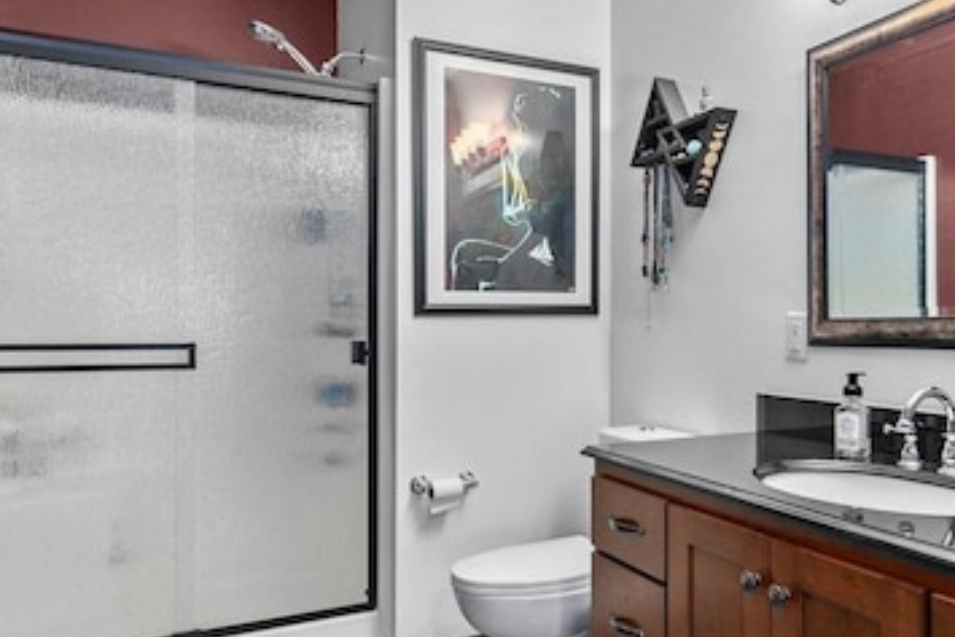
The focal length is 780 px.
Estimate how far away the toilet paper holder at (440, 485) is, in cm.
247.3
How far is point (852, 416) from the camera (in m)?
1.677
